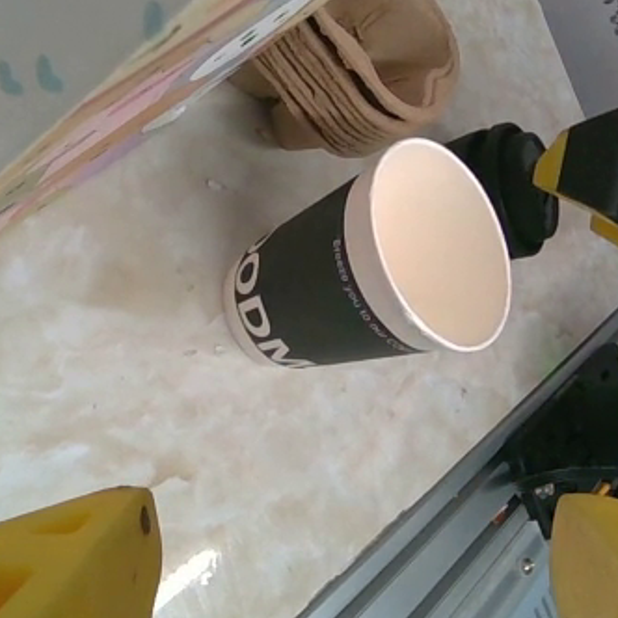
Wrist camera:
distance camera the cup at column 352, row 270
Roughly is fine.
The camera sees the cup at column 352, row 270 at a depth of 27 centimetres.
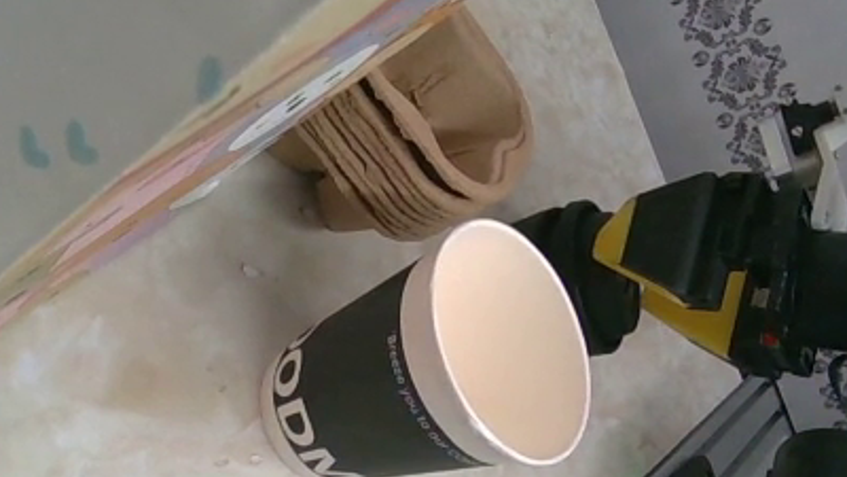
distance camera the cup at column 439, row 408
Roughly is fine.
The camera sees the cup at column 439, row 408 at a depth of 27 centimetres.
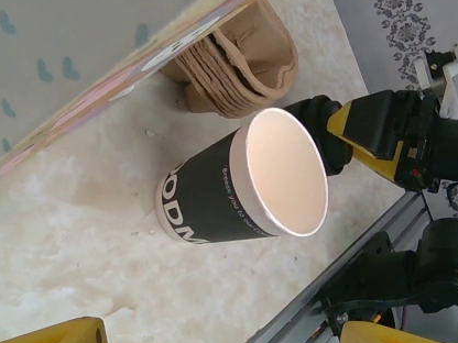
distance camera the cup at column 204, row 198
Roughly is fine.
The camera sees the cup at column 204, row 198 at a depth of 29 centimetres.
